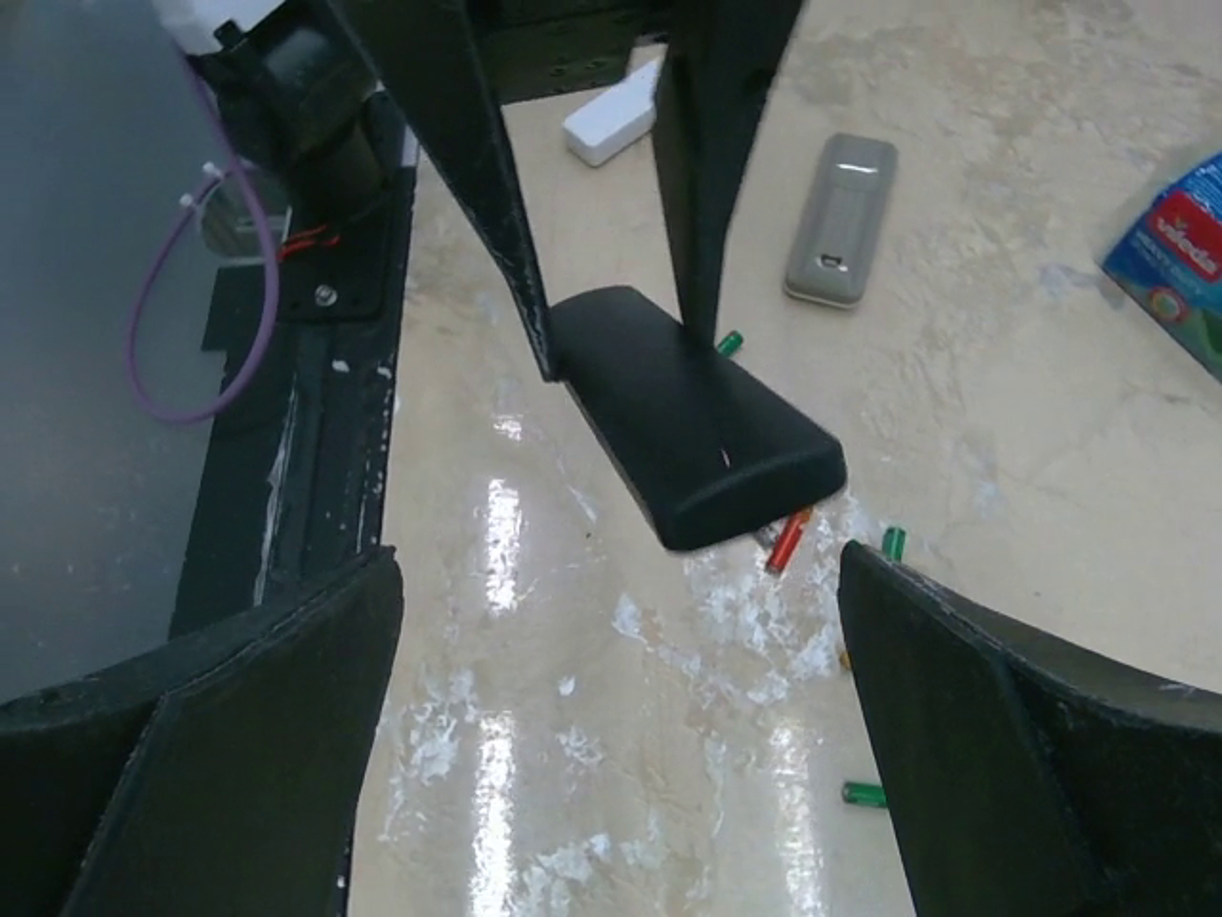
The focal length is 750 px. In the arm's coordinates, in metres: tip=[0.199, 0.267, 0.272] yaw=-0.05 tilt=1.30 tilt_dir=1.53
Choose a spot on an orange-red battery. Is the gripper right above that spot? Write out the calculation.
Orange-red battery: pixel (774, 562)
Where the gripper would land: (648, 713)
Error right in the image ≈ 0.069 m
Error up in the image ≈ 0.077 m
Image right, in the arm's axes = (cos(yaw), sin(yaw)) = (cos(-0.05), sin(-0.05)) = (0.999, -0.050)
Image up, in the arm's axes = (-sin(yaw), cos(yaw)) = (0.050, 0.999)
Move = error right × image right + error up × image up = 0.069 × (0.999, -0.050) + 0.077 × (0.050, 0.999) = (0.073, 0.073) m
New position = tip + move = (0.199, 0.267) + (0.073, 0.073) = (0.272, 0.340) m
Distance to move = √(0.073² + 0.073²) = 0.103 m
Lined up (within 0.02 m)? 0.103 ≥ 0.02, so no
